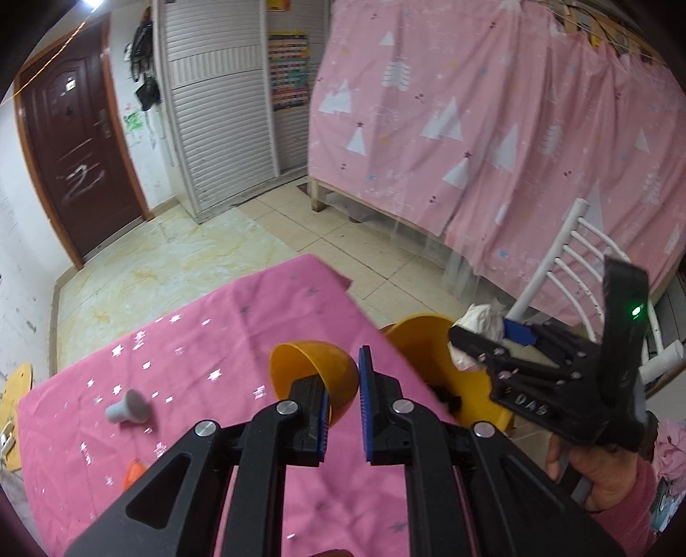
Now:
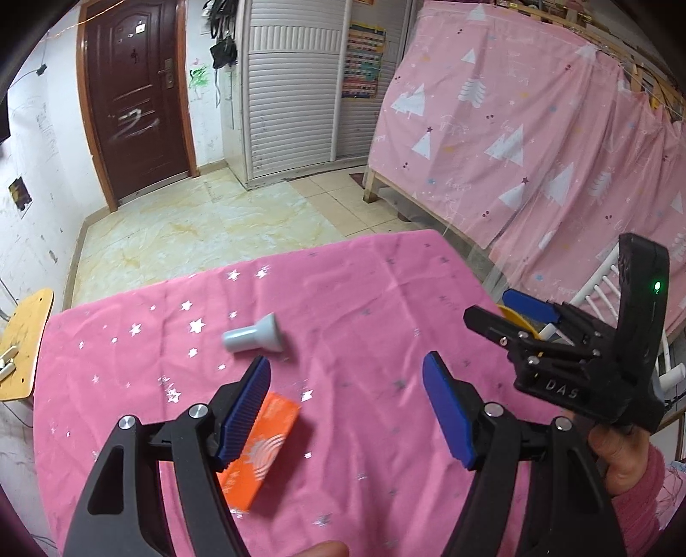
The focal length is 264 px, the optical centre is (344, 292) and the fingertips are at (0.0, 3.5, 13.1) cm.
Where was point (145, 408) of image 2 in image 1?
[78, 469]
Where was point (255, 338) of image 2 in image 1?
[121, 412]
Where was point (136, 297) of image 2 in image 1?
[66, 376]
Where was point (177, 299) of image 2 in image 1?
[85, 377]
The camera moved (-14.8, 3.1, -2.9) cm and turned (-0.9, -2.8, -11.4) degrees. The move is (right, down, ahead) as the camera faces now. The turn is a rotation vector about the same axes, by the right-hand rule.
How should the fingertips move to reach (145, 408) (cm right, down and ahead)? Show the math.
Match in image 1: (78, 469)
Lens distortion: too large to triangulate
Depth by eye ≈ 16.1 cm
Right of the camera ≈ -17.1 cm
Down from the camera ≈ 10.0 cm
Offset = (right, down, depth) − fingertips = (-17.1, 10.0, 16.1) − (0.0, 3.5, 13.1) = (-17.1, 6.5, 3.0) cm
Would closing now pinch that exact spot? no
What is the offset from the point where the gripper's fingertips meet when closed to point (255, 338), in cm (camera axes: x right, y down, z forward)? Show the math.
Match in image 1: (121, 412)
Lens distortion: too large to triangulate
Depth by eye ≈ 20.2 cm
Right of the camera ≈ -7.2 cm
Down from the camera ≈ 3.7 cm
Offset = (right, down, depth) − fingertips = (-7.2, 3.7, 20.2) − (0.0, 3.5, 13.1) = (-7.2, 0.2, 7.1) cm
Would closing now pinch that exact spot? no
